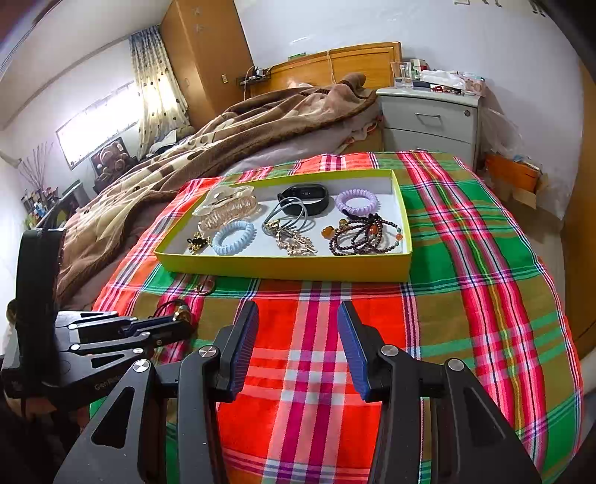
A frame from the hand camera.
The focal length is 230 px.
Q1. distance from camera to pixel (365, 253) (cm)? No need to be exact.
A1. Its depth is about 21 centimetres.

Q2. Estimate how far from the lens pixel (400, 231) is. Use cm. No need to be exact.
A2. Its depth is about 20 centimetres.

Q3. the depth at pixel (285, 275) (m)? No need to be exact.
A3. Maybe 0.20 metres.

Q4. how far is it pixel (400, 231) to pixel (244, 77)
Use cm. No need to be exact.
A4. Somewhere around 223 centimetres.

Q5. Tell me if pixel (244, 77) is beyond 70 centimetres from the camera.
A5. Yep

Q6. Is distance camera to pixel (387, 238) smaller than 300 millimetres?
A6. Yep

